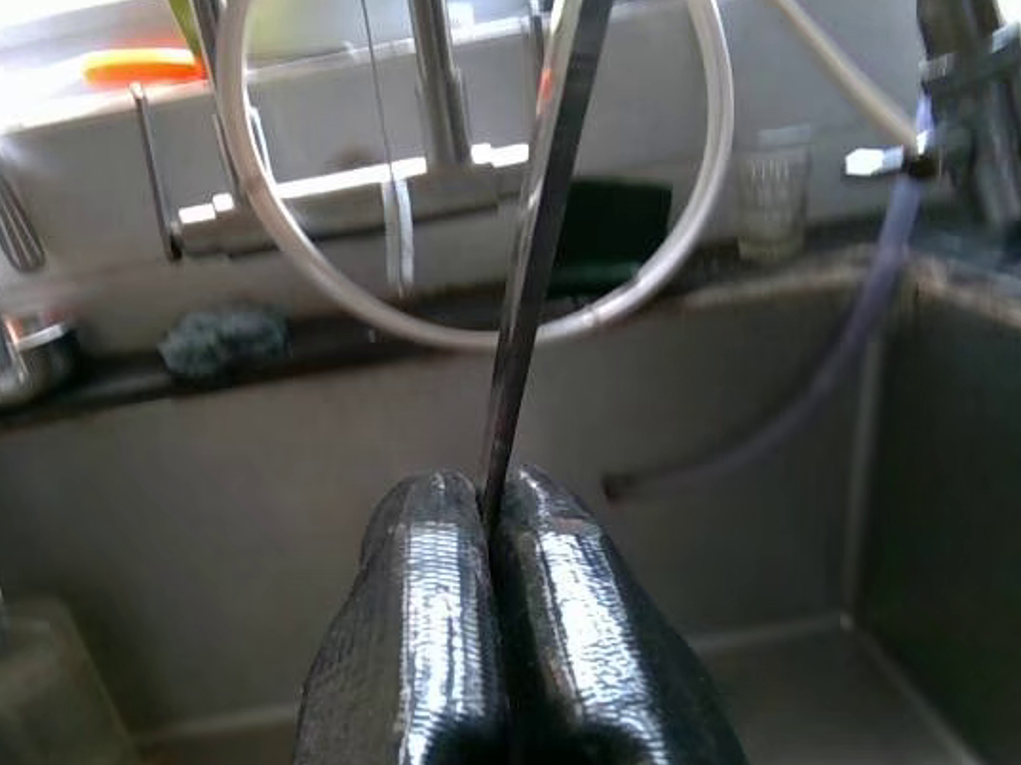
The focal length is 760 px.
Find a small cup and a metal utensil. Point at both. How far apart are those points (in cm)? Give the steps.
Small cup: pixel (776, 172), depth ≈ 37.2 cm
Metal utensil: pixel (10, 223), depth ≈ 40.0 cm
Gap across the image ≈ 39.6 cm
Depth gap = 40.0 − 37.2 = 2.8 cm
Distance = √(gap across the image² + depth gap²) = √(39.6² + 2.8²) = 39.7 cm
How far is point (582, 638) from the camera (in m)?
0.062
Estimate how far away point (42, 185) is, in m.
0.398
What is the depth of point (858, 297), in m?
0.374
